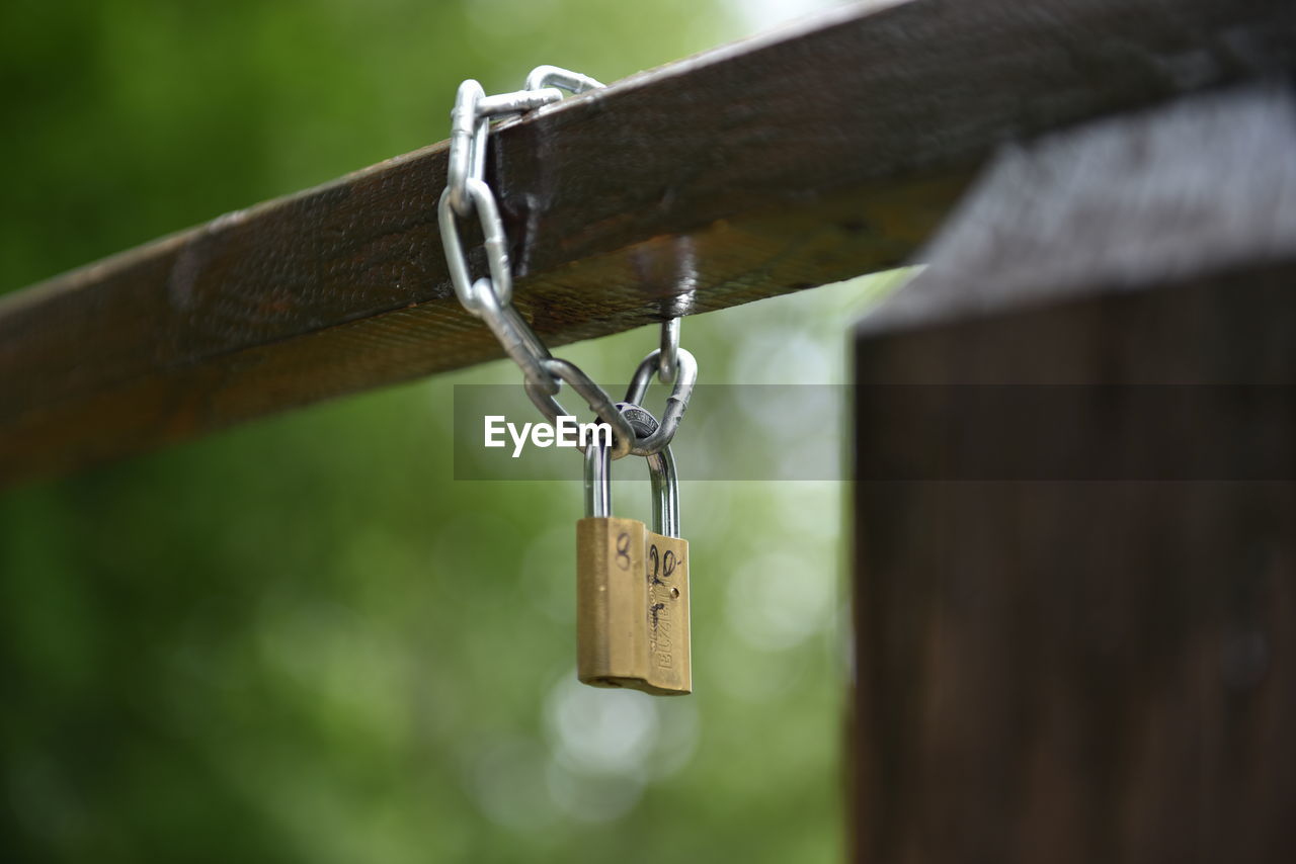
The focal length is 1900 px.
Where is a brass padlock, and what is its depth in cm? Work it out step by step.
Pixel: (633, 586)
Endpoints: (606, 448), (638, 689)
Size in pixels = √((638 − 606)² + (689 − 448)²) = 243 px
True size ≈ 7.7 cm
Distance from the camera = focal length × true size ÷ size in pixels = 1900 × 7.7 ÷ 243 = 60.2 cm
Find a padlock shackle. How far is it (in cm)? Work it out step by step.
Pixel: (655, 474)
Endpoints: (584, 469), (678, 503)
Size in pixels = √((678 − 584)² + (503 − 469)²) = 100 px
True size ≈ 3.4 cm
Distance from the camera = focal length × true size ÷ size in pixels = 1900 × 3.4 ÷ 100 = 64.6 cm
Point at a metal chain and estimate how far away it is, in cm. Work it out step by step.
Pixel: (499, 272)
Endpoints: (457, 93), (639, 455)
Size in pixels = √((639 − 457)² + (455 − 93)²) = 405 px
True size ≈ 12.5 cm
Distance from the camera = focal length × true size ÷ size in pixels = 1900 × 12.5 ÷ 405 = 58.6 cm
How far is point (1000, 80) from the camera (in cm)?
49.9
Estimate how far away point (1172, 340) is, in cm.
44.5
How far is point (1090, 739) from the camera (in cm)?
44.8
